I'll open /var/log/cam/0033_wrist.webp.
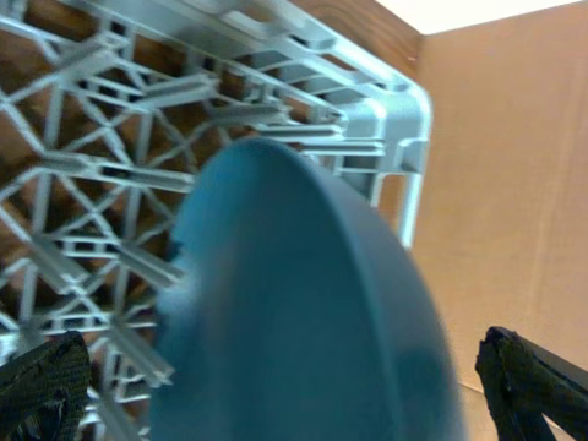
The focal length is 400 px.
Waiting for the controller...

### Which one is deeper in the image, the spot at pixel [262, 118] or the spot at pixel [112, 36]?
The spot at pixel [262, 118], by depth.

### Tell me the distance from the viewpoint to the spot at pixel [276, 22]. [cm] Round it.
Somewhere near 24 cm.

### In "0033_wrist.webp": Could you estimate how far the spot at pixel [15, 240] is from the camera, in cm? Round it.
It's 22 cm away.

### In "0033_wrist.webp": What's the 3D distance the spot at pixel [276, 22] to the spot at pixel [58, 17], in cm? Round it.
approx 13 cm

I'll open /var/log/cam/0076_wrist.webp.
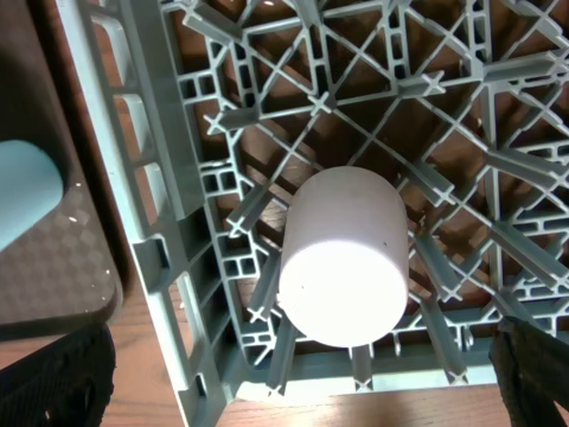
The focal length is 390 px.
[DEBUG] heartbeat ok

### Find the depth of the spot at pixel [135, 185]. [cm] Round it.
Somewhere near 21 cm.

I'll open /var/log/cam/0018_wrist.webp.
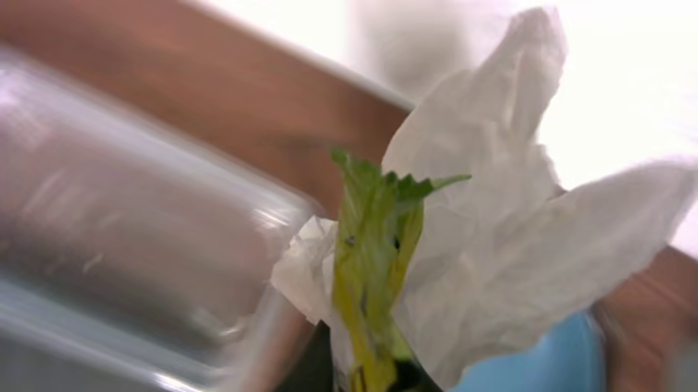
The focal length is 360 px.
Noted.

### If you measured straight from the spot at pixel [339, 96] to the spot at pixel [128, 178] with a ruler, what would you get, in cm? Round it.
Approximately 22 cm.

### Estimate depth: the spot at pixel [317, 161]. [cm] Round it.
It's roughly 36 cm from the lens.

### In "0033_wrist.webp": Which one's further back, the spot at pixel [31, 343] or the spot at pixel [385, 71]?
the spot at pixel [385, 71]

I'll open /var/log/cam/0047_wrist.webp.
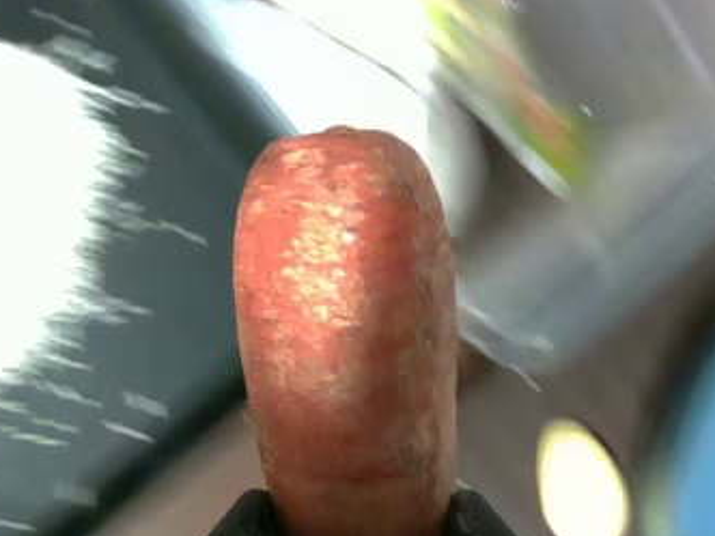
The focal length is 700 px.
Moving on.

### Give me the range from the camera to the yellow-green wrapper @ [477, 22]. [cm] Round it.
Depth: 24 cm.

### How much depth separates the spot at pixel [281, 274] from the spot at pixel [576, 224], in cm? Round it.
The spot at pixel [576, 224] sits 16 cm further back.

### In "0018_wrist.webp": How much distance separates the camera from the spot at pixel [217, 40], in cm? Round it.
That's 37 cm.

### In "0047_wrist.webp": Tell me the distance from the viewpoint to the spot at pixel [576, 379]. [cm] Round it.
It's about 29 cm away.

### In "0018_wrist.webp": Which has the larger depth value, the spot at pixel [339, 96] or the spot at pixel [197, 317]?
That would be the spot at pixel [339, 96].

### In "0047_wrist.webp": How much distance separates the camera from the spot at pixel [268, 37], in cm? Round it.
25 cm.

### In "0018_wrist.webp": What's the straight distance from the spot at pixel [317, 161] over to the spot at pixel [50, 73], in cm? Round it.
Roughly 26 cm.

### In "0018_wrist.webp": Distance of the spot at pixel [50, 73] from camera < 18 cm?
no

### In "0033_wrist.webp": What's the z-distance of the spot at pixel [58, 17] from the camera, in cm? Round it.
The depth is 22 cm.

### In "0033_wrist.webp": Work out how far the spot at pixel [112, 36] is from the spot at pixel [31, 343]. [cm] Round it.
~19 cm

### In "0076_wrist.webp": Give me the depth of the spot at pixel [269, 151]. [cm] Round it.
The spot at pixel [269, 151] sits about 28 cm away.

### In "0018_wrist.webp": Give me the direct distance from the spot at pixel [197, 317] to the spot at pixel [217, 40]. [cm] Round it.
28 cm or so.

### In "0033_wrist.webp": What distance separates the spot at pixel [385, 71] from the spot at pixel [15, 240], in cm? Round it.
28 cm or so.

